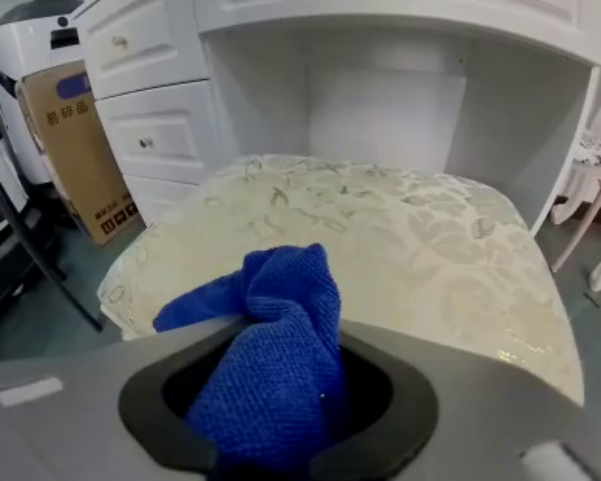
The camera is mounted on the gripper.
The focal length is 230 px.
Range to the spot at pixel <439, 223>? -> 16.9 cm
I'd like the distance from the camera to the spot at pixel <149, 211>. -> 62.5 cm
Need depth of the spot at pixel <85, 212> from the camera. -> 67.4 cm
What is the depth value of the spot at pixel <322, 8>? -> 20.2 cm
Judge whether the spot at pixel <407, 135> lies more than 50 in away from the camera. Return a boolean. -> False
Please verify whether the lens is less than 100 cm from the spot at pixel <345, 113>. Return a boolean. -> True
